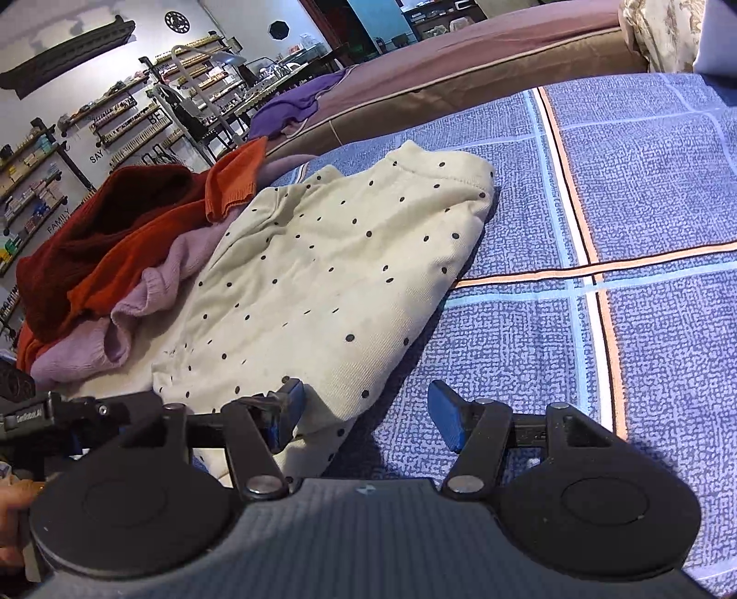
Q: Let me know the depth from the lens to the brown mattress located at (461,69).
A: It's 26.8 inches away.
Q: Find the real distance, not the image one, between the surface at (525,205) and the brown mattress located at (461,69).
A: About 26.8 inches apart.
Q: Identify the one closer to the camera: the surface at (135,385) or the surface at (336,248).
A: I'd say the surface at (336,248).
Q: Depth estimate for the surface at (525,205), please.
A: 8.8 inches from the camera.
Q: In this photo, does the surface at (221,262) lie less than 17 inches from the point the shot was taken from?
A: Yes
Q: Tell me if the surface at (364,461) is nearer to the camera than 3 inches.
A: No
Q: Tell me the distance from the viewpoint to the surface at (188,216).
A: Roughly 17.4 inches.
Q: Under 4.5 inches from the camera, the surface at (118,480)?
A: Yes
